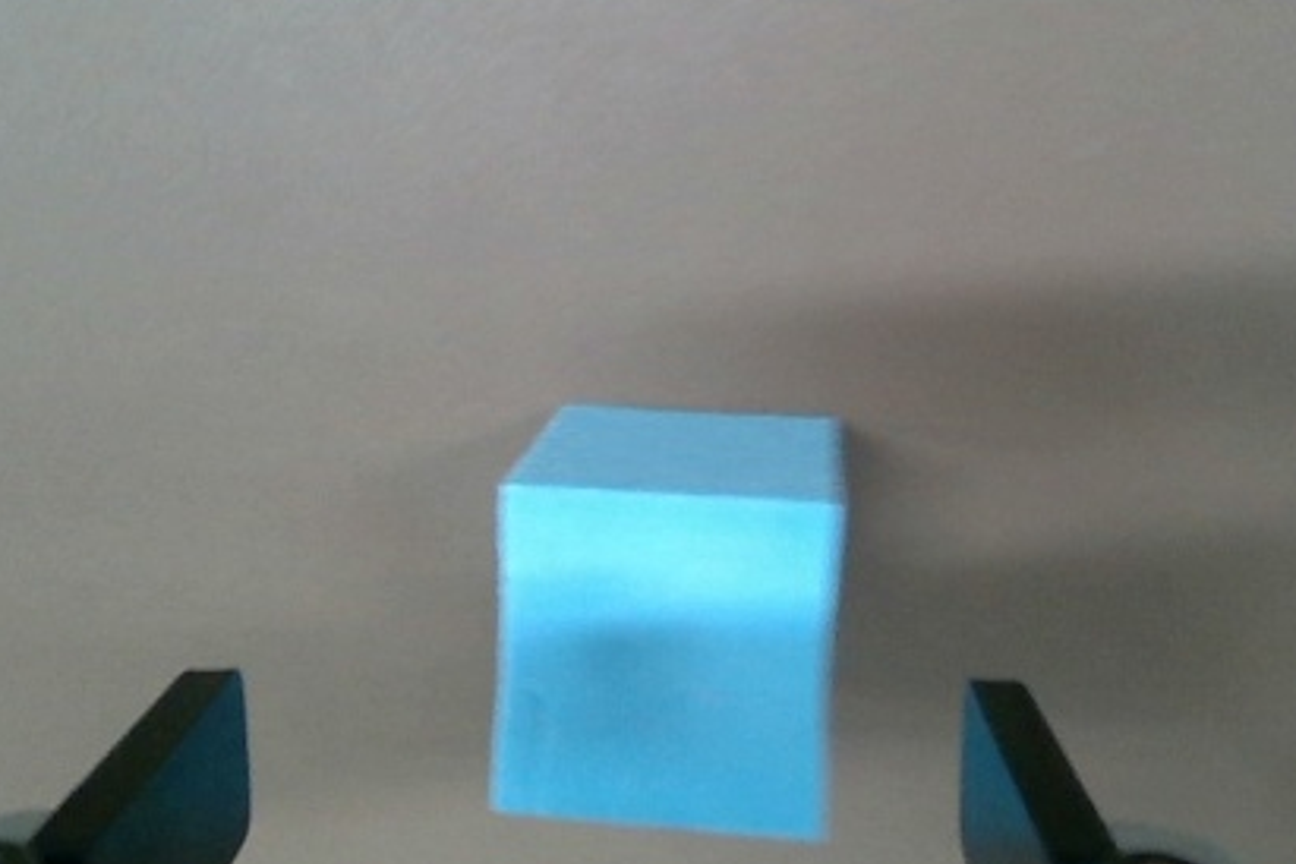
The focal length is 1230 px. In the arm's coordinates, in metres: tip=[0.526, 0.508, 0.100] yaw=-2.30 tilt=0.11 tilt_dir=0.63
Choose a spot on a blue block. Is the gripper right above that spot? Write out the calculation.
Blue block: pixel (670, 540)
Spot straight below the gripper: (652, 603)
Error right in the picture ≈ 0.003 m
Error up in the picture ≈ 0.010 m
Picture right, in the arm's axes = (cos(yaw), sin(yaw)) = (cos(-2.30), sin(-2.30)) = (-0.666, -0.746)
Picture up, in the arm's axes = (-sin(yaw), cos(yaw)) = (0.746, -0.666)
Move = error right × picture right + error up × picture up = 0.003 × (-0.666, -0.746) + 0.010 × (0.746, -0.666) = (0.005, -0.009) m
Target = tip + move = (0.526, 0.508) + (0.005, -0.009) = (0.531, 0.499) m
Length of the move = √(0.005² + (-0.009)²) = 0.010 m
Lined up (within 0.02 m)? 0.010 < 0.02, so yes
